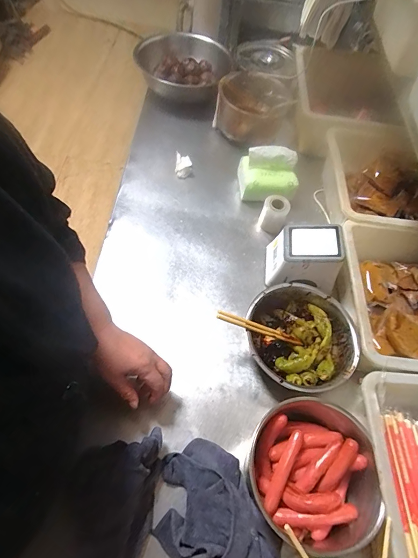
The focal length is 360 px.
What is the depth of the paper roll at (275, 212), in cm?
75.0
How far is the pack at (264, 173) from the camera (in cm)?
78.1
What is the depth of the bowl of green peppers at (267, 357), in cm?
60.1
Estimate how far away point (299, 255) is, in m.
0.62
